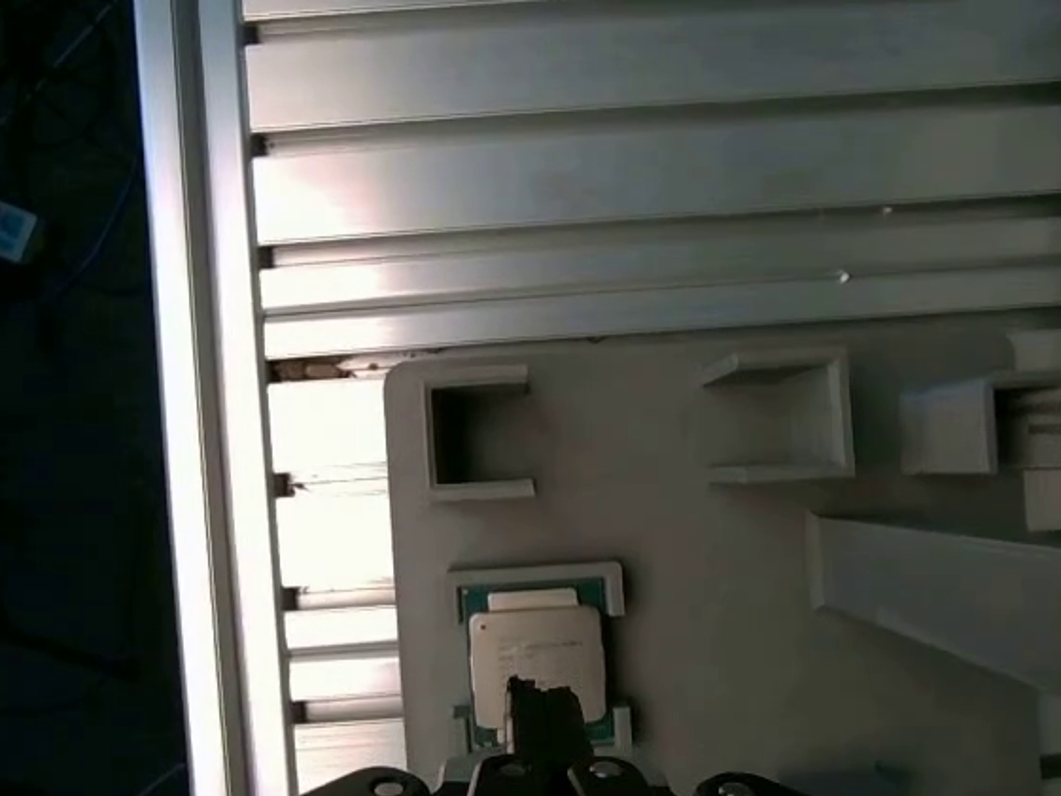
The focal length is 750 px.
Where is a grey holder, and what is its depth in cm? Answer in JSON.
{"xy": [785, 398], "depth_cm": 24.8}
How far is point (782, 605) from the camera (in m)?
0.253
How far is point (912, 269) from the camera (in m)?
0.260
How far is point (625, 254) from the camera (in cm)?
26.0
